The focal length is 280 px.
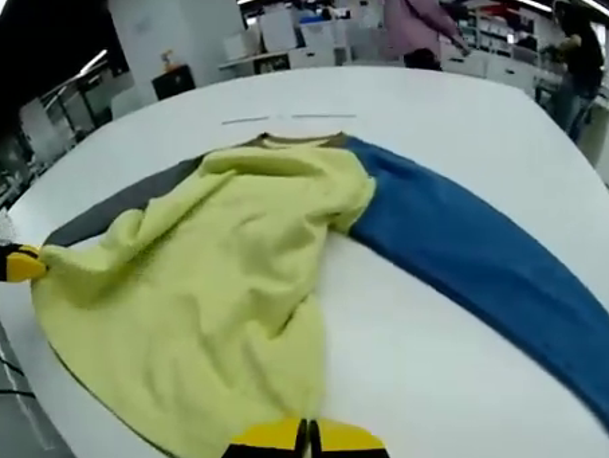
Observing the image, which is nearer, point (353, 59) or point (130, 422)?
point (130, 422)

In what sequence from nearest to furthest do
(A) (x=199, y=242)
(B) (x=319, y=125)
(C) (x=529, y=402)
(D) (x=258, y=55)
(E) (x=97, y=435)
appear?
(C) (x=529, y=402)
(E) (x=97, y=435)
(A) (x=199, y=242)
(B) (x=319, y=125)
(D) (x=258, y=55)

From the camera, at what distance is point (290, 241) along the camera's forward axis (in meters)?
0.205

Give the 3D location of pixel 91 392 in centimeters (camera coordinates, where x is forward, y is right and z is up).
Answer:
(16.1, -18.3, -12.7)

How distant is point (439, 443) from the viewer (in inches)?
4.32

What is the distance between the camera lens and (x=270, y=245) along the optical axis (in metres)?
0.207

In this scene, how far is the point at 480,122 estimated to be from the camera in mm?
388

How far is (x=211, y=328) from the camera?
168 millimetres

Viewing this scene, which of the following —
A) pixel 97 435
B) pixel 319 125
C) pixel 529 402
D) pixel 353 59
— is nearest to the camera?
pixel 529 402

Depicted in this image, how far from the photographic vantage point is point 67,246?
1.166 ft

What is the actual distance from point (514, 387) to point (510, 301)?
0.064m

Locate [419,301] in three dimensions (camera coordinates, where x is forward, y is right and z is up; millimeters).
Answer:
(181, 80, -48)

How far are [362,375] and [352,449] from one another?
90 mm

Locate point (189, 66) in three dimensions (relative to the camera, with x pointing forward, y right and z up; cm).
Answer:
(236.3, -110.6, 169.3)

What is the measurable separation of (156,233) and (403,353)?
24.9cm

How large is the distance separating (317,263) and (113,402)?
0.192 meters

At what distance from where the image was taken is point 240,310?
17.4 centimetres

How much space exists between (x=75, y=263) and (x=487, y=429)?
362 millimetres

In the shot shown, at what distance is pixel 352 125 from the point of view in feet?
1.375

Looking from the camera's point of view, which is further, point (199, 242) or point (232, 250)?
point (199, 242)

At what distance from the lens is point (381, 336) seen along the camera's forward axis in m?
0.168

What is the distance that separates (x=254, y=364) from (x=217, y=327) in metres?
0.037

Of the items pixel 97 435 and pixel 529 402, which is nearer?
pixel 529 402
